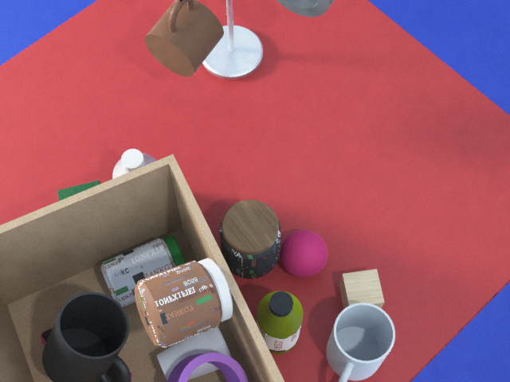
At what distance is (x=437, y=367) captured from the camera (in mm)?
1829

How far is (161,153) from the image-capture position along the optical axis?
122.1cm

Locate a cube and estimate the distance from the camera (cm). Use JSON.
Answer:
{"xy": [361, 288], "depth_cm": 107.4}

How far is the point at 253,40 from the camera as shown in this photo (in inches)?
51.09

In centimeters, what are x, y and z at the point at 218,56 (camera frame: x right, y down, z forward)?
(-6.1, -22.8, 128.4)

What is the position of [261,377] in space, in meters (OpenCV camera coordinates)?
(0.009, 0.236, 0.961)

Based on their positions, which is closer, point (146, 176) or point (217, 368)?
point (146, 176)

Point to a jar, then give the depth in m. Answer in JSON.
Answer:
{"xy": [183, 302], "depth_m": 0.870}

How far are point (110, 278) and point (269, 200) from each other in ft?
0.920

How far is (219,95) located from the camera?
4.160 ft

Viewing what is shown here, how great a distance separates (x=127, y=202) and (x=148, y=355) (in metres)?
0.231

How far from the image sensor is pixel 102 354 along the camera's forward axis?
3.321 feet

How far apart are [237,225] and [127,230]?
0.160m

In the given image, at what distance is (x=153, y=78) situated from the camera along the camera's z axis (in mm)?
1282

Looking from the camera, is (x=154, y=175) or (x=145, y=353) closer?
(x=154, y=175)

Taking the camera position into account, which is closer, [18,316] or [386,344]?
[386,344]

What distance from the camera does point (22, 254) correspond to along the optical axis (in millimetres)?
998

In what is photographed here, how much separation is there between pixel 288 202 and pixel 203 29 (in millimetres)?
300

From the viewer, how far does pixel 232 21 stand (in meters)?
1.217
